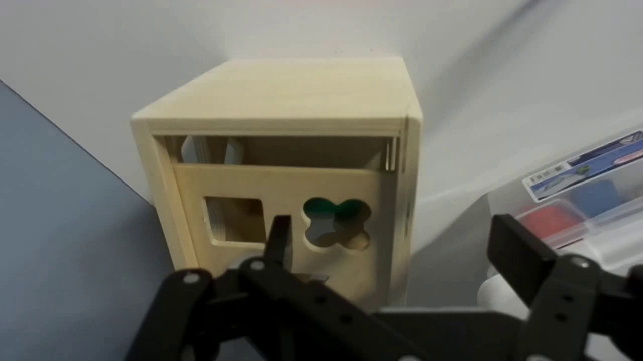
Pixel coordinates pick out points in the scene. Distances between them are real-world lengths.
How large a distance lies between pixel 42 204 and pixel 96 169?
0.211ft

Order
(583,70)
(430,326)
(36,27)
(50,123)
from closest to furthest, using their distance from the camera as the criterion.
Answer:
(430,326) → (583,70) → (36,27) → (50,123)

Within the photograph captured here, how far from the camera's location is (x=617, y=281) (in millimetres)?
114

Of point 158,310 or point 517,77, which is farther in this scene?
point 517,77

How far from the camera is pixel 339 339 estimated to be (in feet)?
0.257

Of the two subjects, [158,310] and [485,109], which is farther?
[485,109]

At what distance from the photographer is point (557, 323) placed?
0.082 m

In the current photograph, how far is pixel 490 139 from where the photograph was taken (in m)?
0.305

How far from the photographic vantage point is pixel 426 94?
0.970 ft

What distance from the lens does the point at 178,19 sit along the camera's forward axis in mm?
296

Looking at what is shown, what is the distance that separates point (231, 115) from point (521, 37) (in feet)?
0.725

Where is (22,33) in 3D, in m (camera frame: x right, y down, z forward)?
(-0.261, -0.130, 0.320)

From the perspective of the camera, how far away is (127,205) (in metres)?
0.369

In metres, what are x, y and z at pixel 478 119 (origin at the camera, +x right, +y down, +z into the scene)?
(0.126, -0.051, 0.299)

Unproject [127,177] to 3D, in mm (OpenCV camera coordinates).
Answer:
(-200, -6, 376)

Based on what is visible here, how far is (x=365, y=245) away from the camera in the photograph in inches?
8.35

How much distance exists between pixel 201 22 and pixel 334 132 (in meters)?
0.191

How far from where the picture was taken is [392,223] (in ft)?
0.647

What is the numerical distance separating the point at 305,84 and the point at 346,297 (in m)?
0.132

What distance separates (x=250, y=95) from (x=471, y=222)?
24.1 cm

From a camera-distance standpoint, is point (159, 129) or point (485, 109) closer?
point (159, 129)

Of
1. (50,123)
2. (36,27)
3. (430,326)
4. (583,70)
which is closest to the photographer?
(430,326)

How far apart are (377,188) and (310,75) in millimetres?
98
